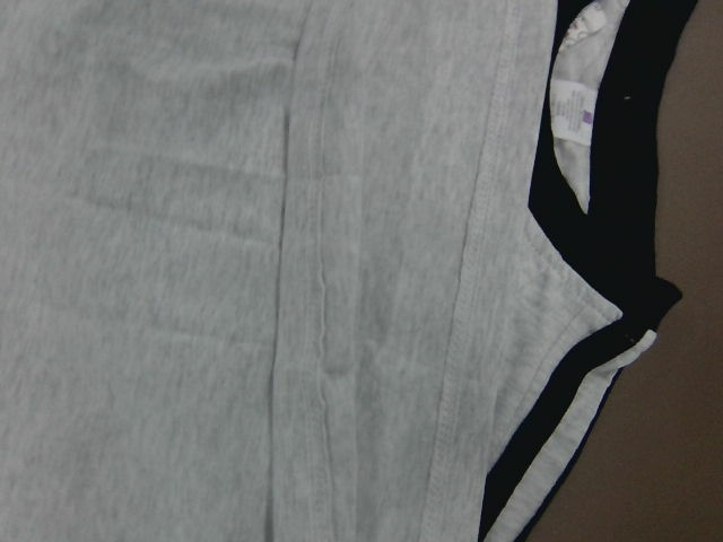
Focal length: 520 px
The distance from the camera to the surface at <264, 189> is 20.3 centimeters.
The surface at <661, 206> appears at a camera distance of 22.2 centimeters.
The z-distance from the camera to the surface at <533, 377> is 20.3 centimeters.
